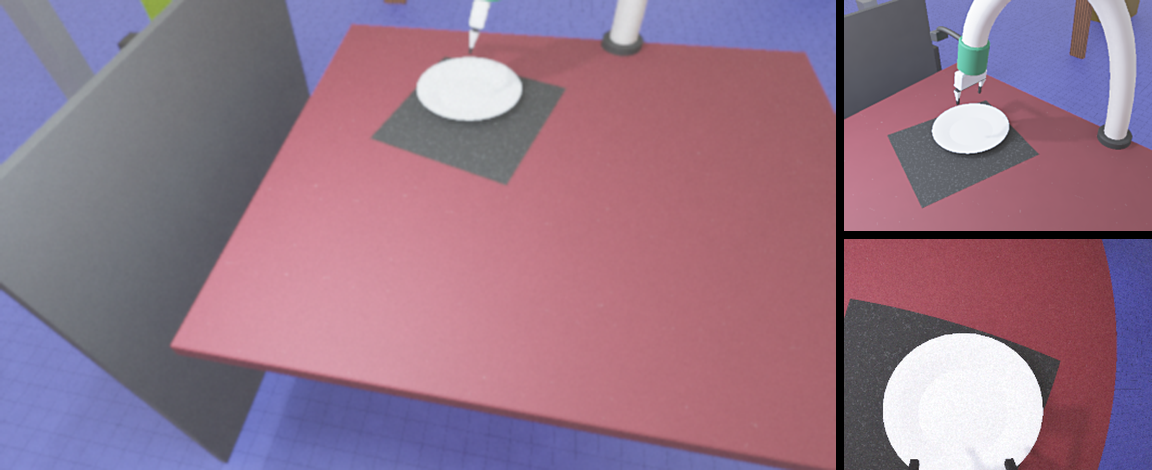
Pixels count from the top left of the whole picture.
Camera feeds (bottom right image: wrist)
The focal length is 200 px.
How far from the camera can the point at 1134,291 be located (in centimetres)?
118.2

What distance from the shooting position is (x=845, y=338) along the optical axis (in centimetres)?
22.2

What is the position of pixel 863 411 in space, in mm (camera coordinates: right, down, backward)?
(-192, 80, -226)

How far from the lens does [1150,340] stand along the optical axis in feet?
3.967

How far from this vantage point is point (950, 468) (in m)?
0.238

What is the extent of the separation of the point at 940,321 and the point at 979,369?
8.1 cm

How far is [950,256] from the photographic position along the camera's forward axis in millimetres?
253

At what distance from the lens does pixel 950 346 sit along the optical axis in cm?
23.6

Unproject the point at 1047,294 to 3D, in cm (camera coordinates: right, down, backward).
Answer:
(7.5, -8.8, -27.8)

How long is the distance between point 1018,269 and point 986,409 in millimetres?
204

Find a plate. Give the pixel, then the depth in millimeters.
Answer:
(962, 408), 250 millimeters

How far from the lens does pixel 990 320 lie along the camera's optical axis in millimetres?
262

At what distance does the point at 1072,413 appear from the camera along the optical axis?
28.6 centimetres
